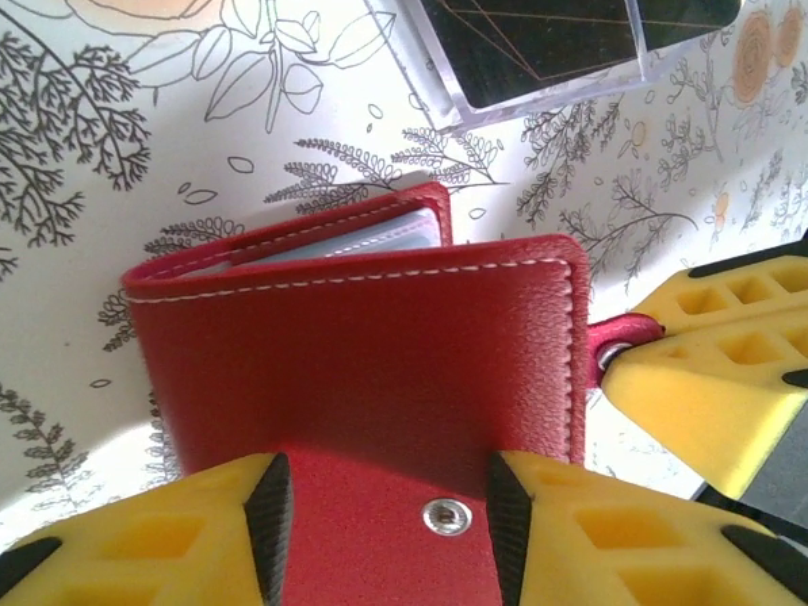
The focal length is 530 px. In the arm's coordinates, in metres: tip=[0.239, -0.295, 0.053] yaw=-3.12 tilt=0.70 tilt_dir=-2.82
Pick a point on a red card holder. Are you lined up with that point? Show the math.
Red card holder: pixel (391, 368)
Where the gripper would land if it went straight down: (389, 475)
Error right in the image ≈ -0.002 m
Error up in the image ≈ 0.022 m
Image right, in the arm's axes = (cos(yaw), sin(yaw)) = (cos(-3.12), sin(-3.12)) = (-1.000, -0.022)
Image up, in the arm's axes = (-sin(yaw), cos(yaw)) = (0.022, -1.000)
Move = error right * image right + error up * image up = -0.002 * (-1.000, -0.022) + 0.022 * (0.022, -1.000) = (0.002, -0.022) m
Goal = tip + move = (0.239, -0.295) + (0.002, -0.022) = (0.241, -0.317) m
Distance to move = sqrt(0.002^2 + (-0.022)^2) = 0.022 m
Lined up (within 0.02 m)? 0.022 >= 0.02, so no
